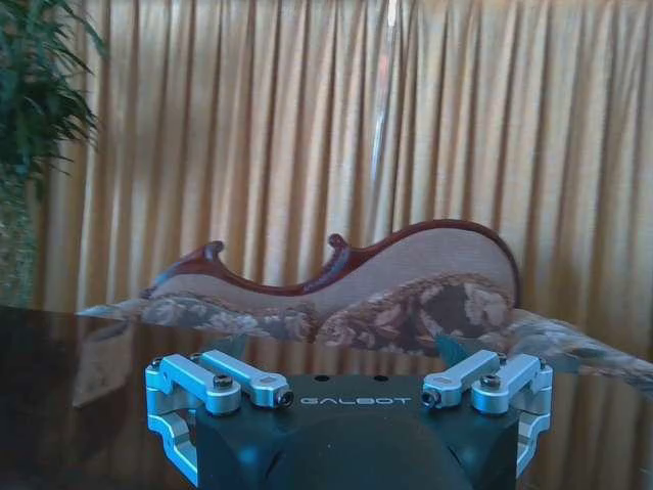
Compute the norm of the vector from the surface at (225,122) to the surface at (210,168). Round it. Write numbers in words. one foot
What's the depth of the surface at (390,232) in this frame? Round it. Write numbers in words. eight feet
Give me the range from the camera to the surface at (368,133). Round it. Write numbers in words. eight feet
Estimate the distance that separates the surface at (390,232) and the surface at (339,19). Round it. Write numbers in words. four feet
